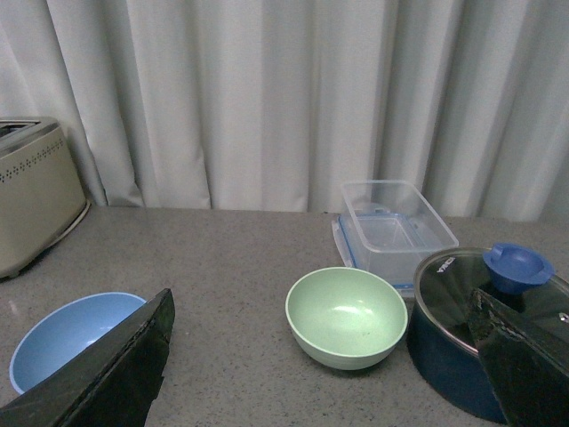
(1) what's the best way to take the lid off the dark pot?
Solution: grip the blue knob on top and lift it straight up.
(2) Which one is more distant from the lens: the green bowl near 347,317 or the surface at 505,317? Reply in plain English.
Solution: The green bowl near 347,317 is the farther one.
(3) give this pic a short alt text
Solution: kitchen items on a grey surface
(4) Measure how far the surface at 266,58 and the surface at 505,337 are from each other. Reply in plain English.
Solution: That's roughly 54 cm.
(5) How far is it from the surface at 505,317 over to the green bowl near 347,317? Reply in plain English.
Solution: 37 cm or so.
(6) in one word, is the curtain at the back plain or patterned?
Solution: plain
